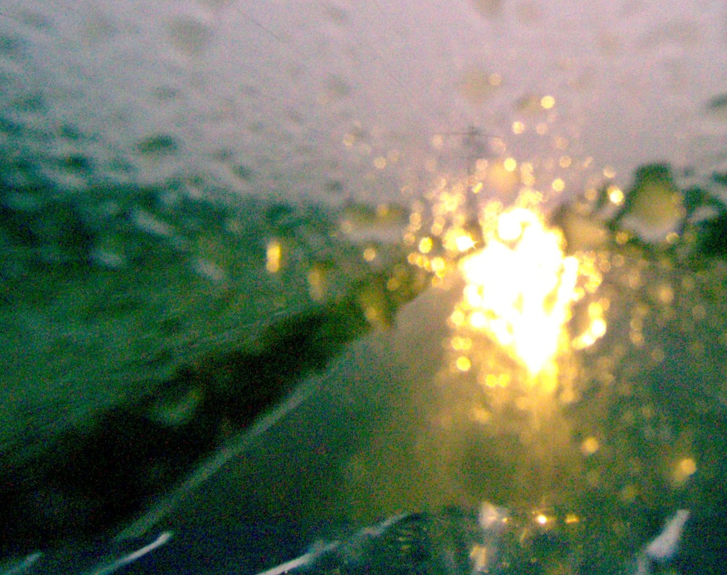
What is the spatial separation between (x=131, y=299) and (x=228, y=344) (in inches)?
842

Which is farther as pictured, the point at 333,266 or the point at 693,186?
the point at 333,266

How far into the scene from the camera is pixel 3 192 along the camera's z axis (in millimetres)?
68895

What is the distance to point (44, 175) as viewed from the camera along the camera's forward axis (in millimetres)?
71128

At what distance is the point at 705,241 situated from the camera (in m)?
39.1

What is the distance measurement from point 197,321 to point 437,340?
2536 cm

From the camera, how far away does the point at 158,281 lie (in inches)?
2266

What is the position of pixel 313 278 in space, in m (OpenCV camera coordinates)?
(-3.76, -1.00, 55.23)

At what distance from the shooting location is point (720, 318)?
8.38 m

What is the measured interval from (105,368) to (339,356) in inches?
665

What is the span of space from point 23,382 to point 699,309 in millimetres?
20715

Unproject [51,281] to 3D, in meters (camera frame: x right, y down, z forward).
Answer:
(-27.16, -1.02, 60.26)

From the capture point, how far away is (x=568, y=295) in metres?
12.6

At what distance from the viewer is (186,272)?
6738 centimetres

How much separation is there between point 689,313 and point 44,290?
5206 cm

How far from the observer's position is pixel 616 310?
9968 millimetres

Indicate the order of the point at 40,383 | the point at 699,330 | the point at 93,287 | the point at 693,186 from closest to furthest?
the point at 699,330 → the point at 40,383 → the point at 693,186 → the point at 93,287

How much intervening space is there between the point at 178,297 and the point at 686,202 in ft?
122

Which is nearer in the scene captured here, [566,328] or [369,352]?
[369,352]

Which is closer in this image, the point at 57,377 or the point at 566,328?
the point at 566,328

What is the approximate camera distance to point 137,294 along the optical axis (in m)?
46.3

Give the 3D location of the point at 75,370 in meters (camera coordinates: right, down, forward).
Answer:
(-9.33, 2.72, 22.62)

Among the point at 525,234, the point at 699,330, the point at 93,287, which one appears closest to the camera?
the point at 699,330
